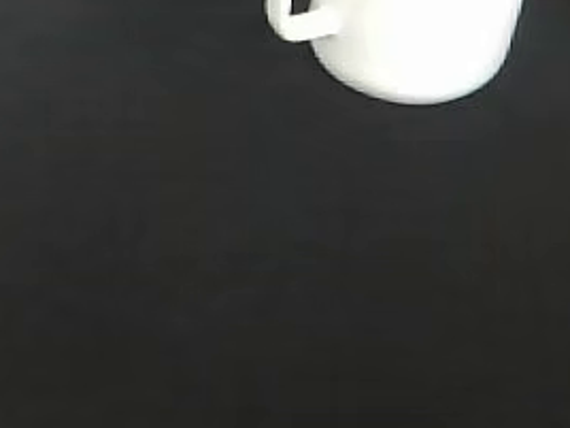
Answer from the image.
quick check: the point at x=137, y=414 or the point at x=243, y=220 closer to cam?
point at x=137, y=414

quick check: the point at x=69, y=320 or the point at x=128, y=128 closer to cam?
point at x=69, y=320

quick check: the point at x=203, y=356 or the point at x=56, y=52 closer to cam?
point at x=203, y=356

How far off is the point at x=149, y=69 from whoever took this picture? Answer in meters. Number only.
0.467

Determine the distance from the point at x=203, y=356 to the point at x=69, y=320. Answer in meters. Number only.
0.049

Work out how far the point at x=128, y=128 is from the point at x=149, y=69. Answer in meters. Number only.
0.043

